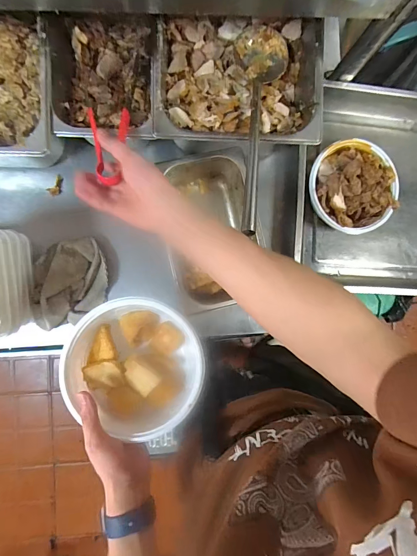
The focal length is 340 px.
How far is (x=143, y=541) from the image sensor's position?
1.225 ft

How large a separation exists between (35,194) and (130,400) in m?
0.428

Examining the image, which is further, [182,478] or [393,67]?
[393,67]

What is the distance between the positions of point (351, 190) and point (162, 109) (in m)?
0.351

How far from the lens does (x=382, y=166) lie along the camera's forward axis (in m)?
0.616

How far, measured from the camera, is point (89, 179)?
0.458 m

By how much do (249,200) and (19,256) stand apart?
0.389m

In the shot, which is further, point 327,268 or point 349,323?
point 327,268

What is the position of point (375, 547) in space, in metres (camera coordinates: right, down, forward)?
(0.099, 0.161, 0.200)

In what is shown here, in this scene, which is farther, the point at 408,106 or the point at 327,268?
the point at 408,106

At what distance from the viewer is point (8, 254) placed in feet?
1.705

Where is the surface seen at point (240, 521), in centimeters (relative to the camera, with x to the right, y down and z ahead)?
(2.5, 19.3, 26.7)

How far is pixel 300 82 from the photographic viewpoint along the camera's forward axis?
59.4 cm

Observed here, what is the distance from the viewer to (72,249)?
59.4 cm

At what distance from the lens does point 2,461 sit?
1.411 meters

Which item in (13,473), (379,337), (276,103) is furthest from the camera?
(13,473)

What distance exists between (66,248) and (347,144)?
0.541m

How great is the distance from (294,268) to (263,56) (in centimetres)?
44.4

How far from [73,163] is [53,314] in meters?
0.293

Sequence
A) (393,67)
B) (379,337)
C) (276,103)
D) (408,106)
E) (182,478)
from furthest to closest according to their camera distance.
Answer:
1. (393,67)
2. (408,106)
3. (276,103)
4. (182,478)
5. (379,337)

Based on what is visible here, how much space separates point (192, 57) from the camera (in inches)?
22.65

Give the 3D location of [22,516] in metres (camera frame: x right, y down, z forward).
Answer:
(-0.778, 1.000, 1.410)

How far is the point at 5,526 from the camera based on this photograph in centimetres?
140.7
